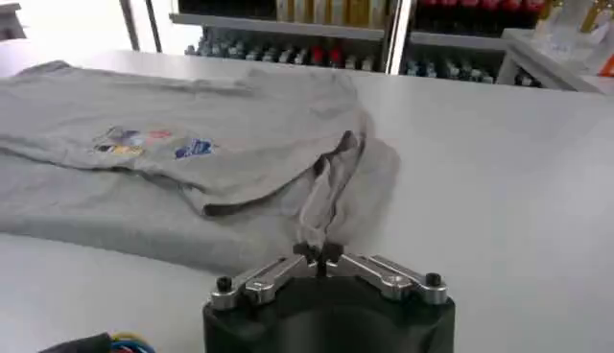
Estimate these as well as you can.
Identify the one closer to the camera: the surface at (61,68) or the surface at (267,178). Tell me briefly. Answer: Should be the surface at (267,178).
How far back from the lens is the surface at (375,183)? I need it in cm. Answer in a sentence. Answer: Its depth is about 31.5 cm.
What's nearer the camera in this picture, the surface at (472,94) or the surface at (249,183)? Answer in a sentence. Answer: The surface at (249,183) sits closer.
